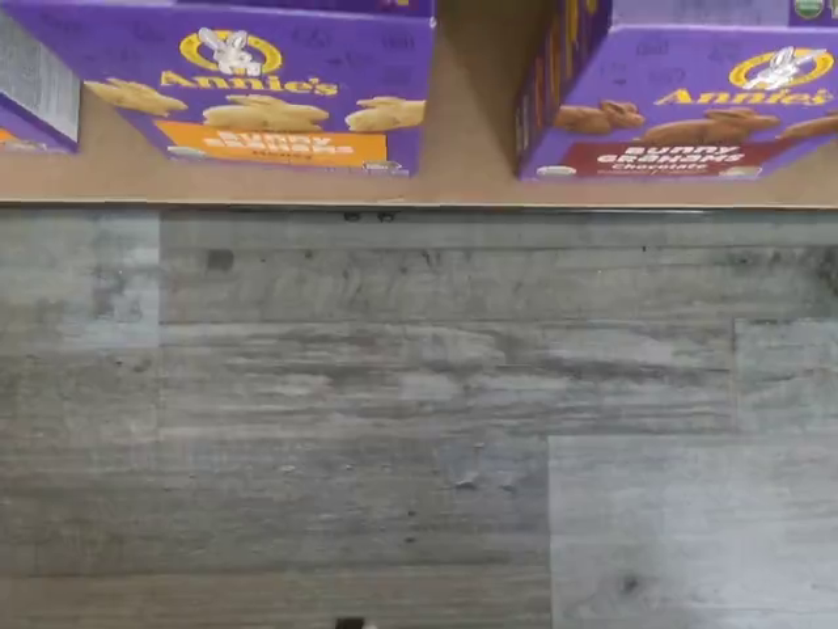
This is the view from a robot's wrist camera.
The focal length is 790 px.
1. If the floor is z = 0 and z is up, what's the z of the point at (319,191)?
Approximately 6.7 cm.
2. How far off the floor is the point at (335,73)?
Approximately 22.5 cm.
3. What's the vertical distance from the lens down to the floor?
Approximately 51.0 cm.
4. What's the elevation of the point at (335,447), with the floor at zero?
Approximately 0.0 cm.
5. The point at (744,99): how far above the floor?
Approximately 20.8 cm.
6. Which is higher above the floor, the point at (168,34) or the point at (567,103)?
The point at (168,34).
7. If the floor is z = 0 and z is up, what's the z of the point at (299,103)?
Approximately 19.3 cm.
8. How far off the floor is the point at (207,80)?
Approximately 21.2 cm.
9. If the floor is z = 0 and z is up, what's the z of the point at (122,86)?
Approximately 19.7 cm.
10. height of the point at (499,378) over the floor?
Approximately 0.0 cm.
